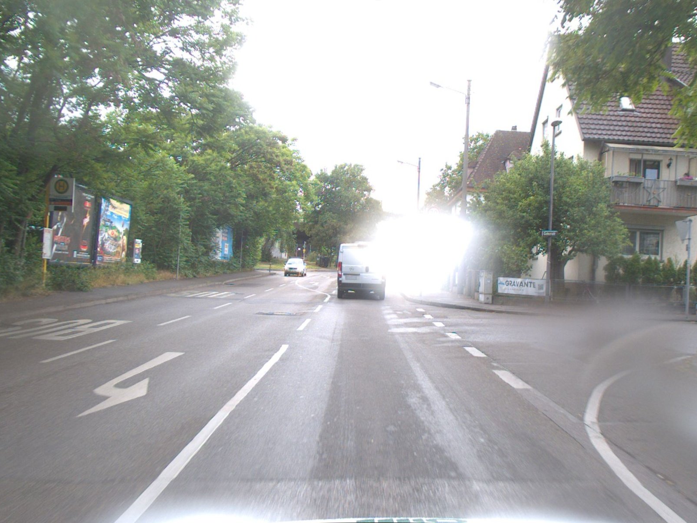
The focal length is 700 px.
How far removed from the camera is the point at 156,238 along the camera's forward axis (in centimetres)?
3530

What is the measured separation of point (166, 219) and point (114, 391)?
92.9 ft

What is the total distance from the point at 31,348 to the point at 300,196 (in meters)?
43.5

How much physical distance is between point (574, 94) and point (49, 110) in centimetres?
1642

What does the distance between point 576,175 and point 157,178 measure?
17662 mm

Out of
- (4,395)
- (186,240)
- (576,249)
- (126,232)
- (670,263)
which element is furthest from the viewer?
(186,240)

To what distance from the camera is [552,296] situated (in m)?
24.5

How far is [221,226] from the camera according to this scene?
45.7 m

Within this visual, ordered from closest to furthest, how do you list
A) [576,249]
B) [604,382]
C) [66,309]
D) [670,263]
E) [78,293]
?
[604,382]
[66,309]
[78,293]
[576,249]
[670,263]

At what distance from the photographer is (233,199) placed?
39.2 m

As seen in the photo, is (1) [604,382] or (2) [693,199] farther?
(2) [693,199]

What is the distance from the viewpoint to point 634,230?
27.9 meters

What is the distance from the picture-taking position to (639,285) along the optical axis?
939 inches

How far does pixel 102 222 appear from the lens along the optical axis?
27193mm

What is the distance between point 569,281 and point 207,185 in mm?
22713

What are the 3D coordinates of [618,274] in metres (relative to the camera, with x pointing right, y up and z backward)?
(9.49, -0.45, -24.36)

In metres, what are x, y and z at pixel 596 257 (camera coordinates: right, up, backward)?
(8.61, 0.13, -24.10)

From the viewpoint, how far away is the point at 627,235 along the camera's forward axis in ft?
83.6

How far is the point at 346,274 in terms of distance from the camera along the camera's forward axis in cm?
2857

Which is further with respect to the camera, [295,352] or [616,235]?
[616,235]

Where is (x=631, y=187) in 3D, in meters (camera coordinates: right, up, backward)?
(10.81, 2.69, -26.50)

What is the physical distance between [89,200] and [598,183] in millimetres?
18494
